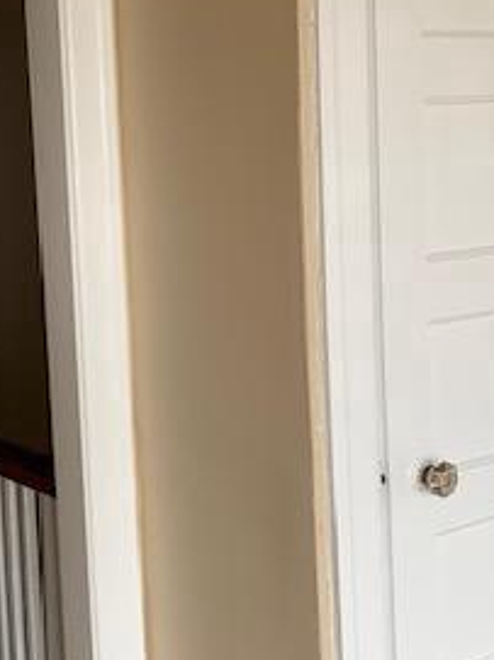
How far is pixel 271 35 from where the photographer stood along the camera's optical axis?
77.6 inches

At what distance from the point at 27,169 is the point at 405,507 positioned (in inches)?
77.9

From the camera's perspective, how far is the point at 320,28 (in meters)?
1.93

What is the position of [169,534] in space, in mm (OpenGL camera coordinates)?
(-145, -377, -2372)

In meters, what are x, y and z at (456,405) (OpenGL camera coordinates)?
(0.35, -0.13, -2.17)

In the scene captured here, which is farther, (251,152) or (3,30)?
(3,30)

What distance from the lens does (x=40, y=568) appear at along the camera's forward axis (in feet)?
8.99

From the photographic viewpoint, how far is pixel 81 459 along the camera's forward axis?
93.3 inches

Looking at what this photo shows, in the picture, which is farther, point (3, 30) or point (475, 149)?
point (3, 30)

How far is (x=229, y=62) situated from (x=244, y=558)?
83 centimetres

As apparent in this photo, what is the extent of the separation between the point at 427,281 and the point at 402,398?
0.19 m

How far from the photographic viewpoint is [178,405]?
2.30m

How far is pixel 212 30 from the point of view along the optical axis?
209cm

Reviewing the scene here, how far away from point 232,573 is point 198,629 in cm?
17

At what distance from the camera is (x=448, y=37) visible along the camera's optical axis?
2086mm

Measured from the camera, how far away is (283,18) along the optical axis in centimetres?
194

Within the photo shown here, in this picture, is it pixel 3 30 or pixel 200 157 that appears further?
pixel 3 30

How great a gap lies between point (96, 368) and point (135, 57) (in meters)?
0.57

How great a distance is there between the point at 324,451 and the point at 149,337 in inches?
18.8

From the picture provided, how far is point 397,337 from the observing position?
2.07 m

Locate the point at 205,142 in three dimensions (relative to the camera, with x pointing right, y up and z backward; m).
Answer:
(-0.07, 0.31, -2.14)
